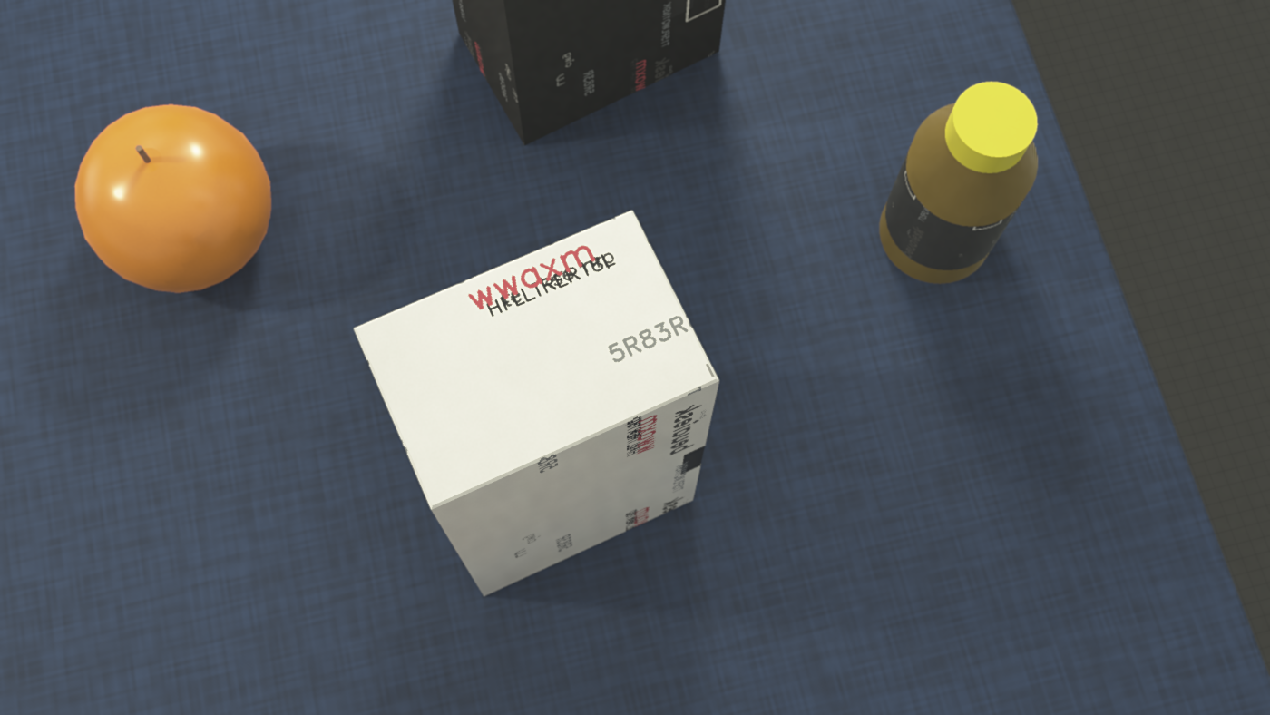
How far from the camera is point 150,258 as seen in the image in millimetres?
529

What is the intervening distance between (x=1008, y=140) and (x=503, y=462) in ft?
0.735

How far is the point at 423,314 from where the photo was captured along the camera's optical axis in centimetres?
40.8

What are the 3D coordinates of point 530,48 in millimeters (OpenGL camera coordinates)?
(-40, 118, -533)

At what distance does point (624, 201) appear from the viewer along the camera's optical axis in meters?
0.595

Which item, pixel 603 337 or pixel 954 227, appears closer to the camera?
pixel 603 337

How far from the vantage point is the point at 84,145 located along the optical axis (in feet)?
1.971

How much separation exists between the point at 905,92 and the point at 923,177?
0.105m

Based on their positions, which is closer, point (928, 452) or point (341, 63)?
point (928, 452)

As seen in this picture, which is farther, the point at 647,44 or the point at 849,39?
the point at 849,39

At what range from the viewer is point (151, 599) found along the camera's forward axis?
0.540m

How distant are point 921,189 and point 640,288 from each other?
0.160 m

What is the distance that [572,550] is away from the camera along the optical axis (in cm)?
53.6

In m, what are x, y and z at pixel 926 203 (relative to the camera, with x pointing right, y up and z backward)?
(0.110, 0.058, -0.527)

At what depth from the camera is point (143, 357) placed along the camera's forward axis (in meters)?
0.571

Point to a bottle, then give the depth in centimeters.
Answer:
(961, 183), 51.1 centimeters

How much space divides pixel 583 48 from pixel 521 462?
22.1 cm

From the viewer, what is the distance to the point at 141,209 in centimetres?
52.1
